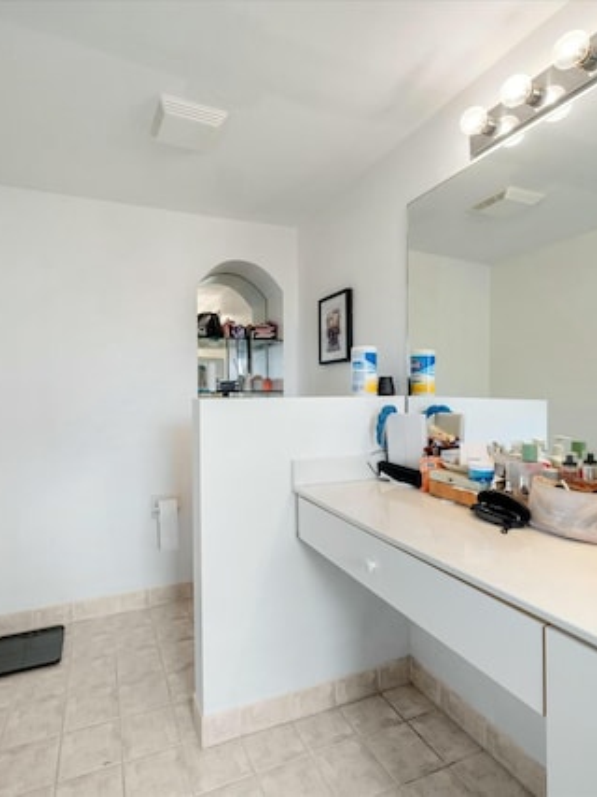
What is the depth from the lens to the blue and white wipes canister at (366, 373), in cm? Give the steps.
Edges: (363, 345), (365, 394)
Real size across the view ≈ 20.5 cm
Apparent size = √((365 - 363)² + (394 - 345)²) = 49 px
Focal length ≈ 390 px
Depth = focal length × real size / apparent size = 390 × 20.5 / 49 = 163.2 cm
